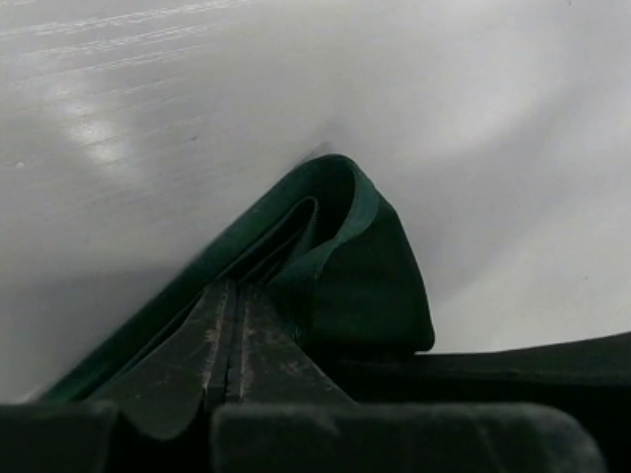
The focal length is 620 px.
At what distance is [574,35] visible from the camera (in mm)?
197

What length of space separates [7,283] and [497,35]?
0.141m

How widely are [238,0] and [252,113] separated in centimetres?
2.4

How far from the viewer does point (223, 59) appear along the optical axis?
4.92 inches

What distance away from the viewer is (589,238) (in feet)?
0.869

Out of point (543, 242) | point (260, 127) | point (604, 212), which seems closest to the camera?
point (260, 127)

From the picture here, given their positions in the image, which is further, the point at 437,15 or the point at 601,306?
the point at 601,306

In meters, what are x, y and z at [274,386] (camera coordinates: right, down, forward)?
(-0.006, 0.020, 0.083)

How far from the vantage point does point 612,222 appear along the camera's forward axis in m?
0.273

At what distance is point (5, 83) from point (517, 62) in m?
0.142

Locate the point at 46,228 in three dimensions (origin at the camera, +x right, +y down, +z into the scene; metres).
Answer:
(-0.052, -0.002, 0.116)

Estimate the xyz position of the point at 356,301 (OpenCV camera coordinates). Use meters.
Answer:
(0.010, 0.017, 0.161)

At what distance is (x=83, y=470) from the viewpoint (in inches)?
1.32

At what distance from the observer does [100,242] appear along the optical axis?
0.125 metres

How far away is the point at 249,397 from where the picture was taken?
0.258 ft

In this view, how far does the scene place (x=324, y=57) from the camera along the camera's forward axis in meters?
0.141

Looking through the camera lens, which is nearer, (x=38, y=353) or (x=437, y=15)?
(x=38, y=353)

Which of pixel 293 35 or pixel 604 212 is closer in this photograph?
pixel 293 35

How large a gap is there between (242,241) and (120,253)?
30 mm

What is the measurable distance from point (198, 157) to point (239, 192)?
15 mm

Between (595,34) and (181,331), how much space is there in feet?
0.559

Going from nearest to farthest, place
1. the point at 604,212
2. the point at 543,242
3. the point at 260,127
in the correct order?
the point at 260,127, the point at 543,242, the point at 604,212

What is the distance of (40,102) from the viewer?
10.6 cm
